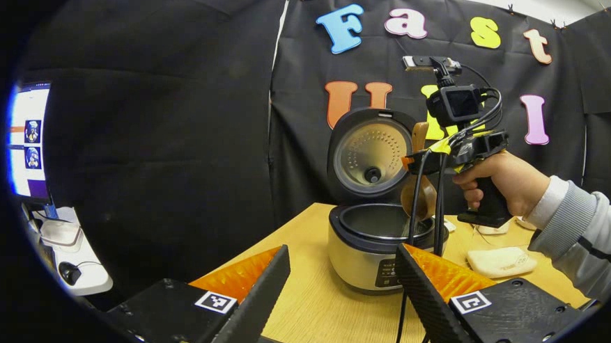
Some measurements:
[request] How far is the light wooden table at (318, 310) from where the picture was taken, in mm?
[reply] approximately 321 millimetres
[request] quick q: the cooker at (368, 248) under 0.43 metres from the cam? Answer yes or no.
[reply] yes
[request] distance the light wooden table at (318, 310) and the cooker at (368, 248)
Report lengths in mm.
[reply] approximately 166 millimetres
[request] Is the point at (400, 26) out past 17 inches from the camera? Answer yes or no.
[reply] yes
